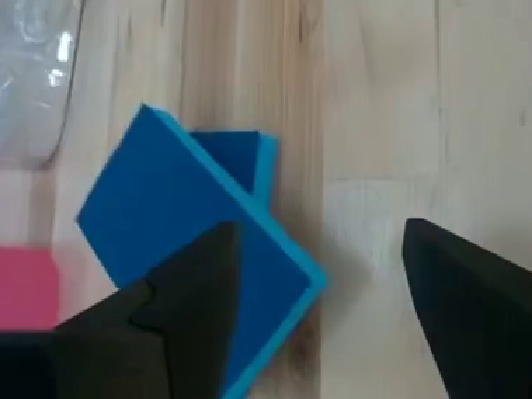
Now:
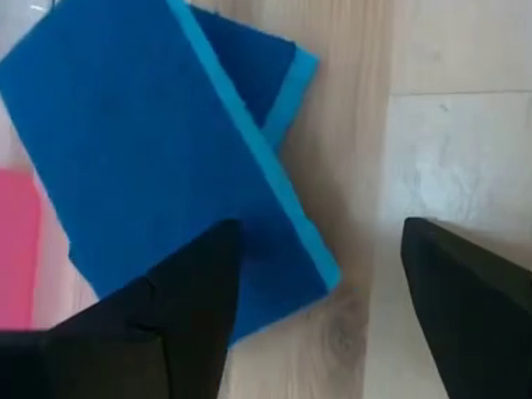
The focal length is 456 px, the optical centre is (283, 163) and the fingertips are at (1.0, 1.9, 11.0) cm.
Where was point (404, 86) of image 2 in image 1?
[333, 173]
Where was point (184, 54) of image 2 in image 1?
[194, 166]
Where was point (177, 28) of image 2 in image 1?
[188, 153]
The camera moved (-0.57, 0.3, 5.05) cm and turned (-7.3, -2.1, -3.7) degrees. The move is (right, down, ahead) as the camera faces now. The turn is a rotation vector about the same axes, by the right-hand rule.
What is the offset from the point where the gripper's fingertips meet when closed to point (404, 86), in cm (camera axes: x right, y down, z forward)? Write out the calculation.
Match in image 1: (333, 173)
Lens distortion: small
Without the rotation = (333, 173) rotated by (7.3, 2.1, 3.7) degrees = (351, 118)
Disparity in x = 351 - 404 = -53 px
Pixels from centre = 351 - 283 = 68 px
Depth = (focal length * move right - pixels from centre * move ahead) / disparity = (456 * (-0.57) - 68 * 5.05) / (-53) = (-259.92 - 343.4) / (-53) = -603.32 / (-53) = 11.4 cm
Right of the camera = (x - centre x) * depth / focal length = (404 - 283) * 11.4 / 456 = 3.0 cm
Down from the camera = (y - centre y) * depth / focal length = (86 - 163) * 11.4 / 456 = -1.9 cm
From the fingertips = (right, down, depth) - fingertips = (3.0, -1.9, 11.4) - (1.0, 1.9, 11.0) = (2.0, -3.8, 0.4) cm
Is that point where the fingertips would close? no
